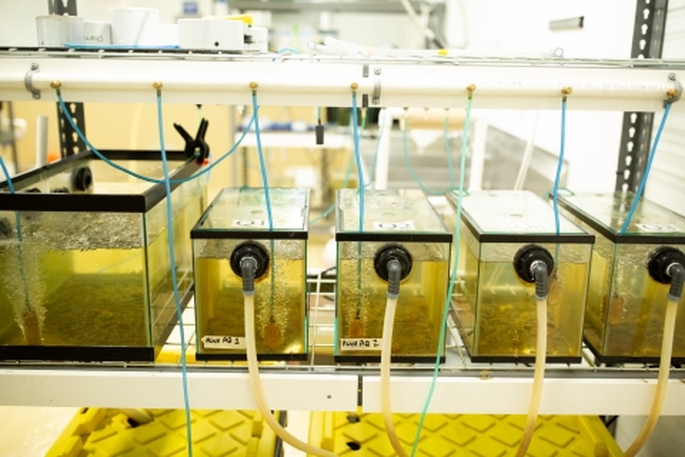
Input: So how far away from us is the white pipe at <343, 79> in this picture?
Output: 148 centimeters
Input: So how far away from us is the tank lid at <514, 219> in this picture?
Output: 162 centimeters
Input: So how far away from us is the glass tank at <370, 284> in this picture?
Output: 156 centimeters
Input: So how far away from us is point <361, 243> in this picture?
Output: 153 centimeters
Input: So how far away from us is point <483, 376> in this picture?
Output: 156 centimeters
